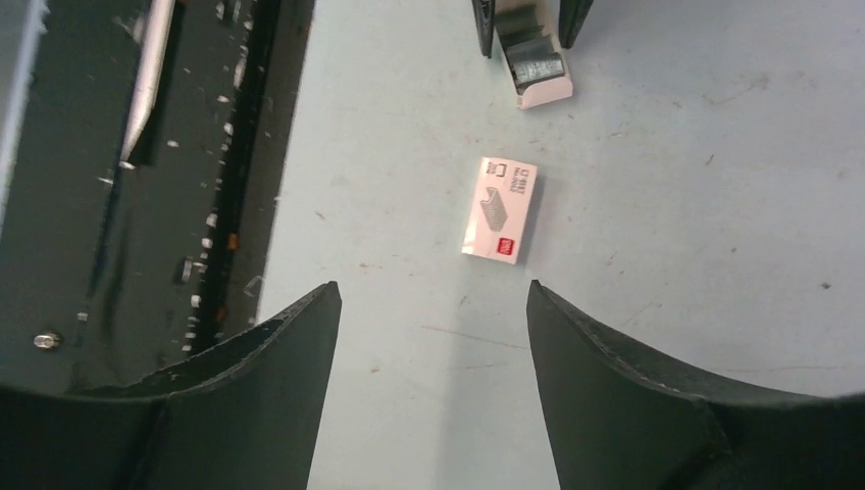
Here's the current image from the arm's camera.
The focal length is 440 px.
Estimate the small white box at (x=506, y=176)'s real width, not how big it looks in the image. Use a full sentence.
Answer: A grasp on the small white box at (x=506, y=176) requires a jaw opening of about 2.9 centimeters.
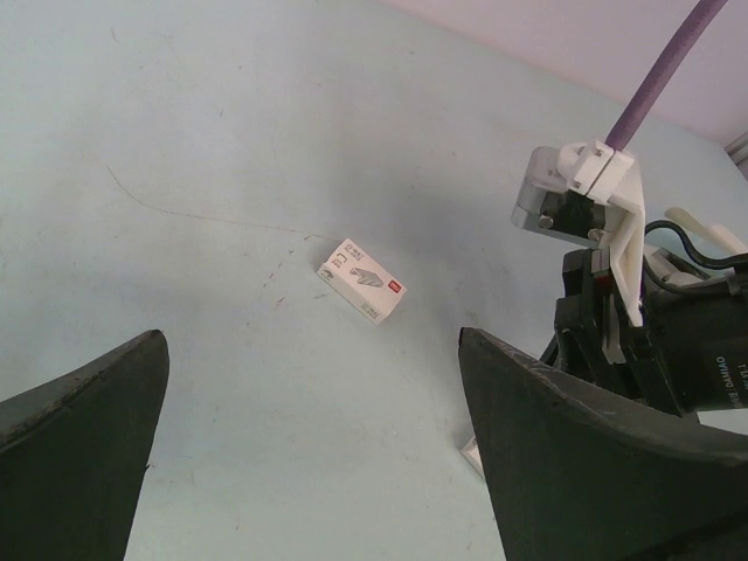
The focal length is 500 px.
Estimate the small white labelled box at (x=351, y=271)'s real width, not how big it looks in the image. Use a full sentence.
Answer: A grasp on the small white labelled box at (x=351, y=271) requires a jaw opening of about 3.3 centimeters.
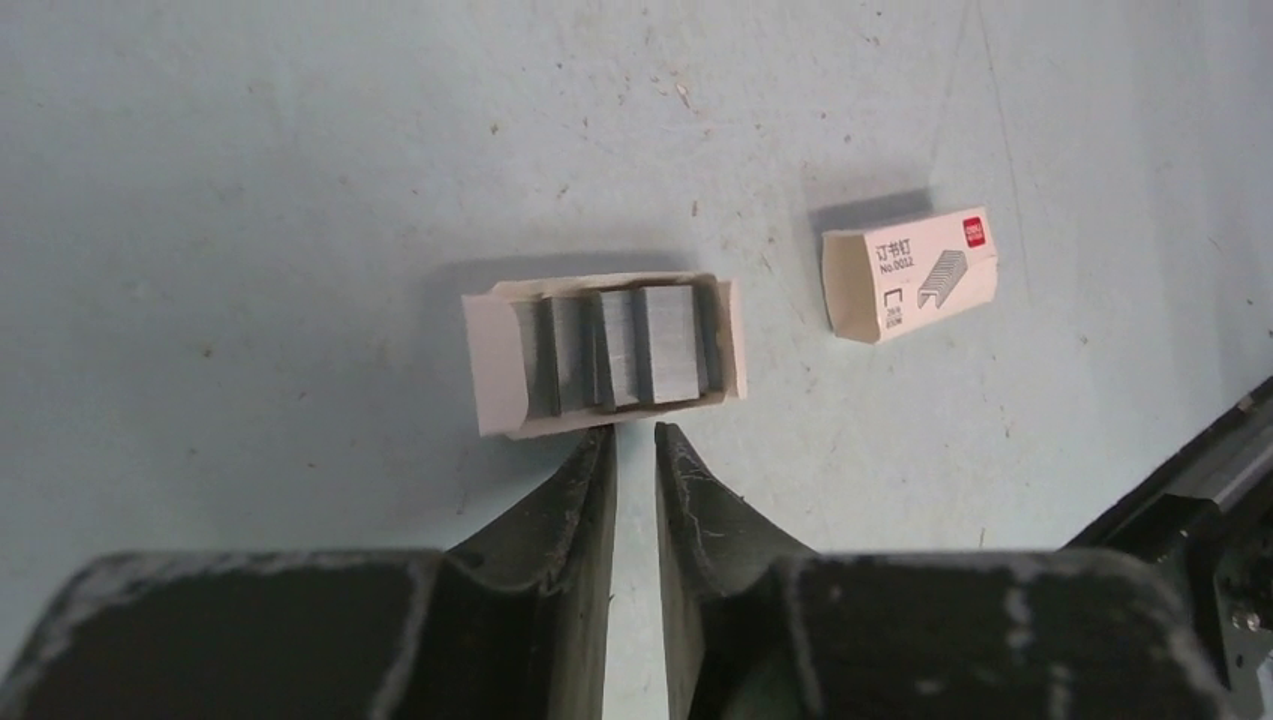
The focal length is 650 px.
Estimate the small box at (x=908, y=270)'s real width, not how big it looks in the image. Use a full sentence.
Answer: A grasp on the small box at (x=908, y=270) requires a jaw opening of about 2.9 centimeters.
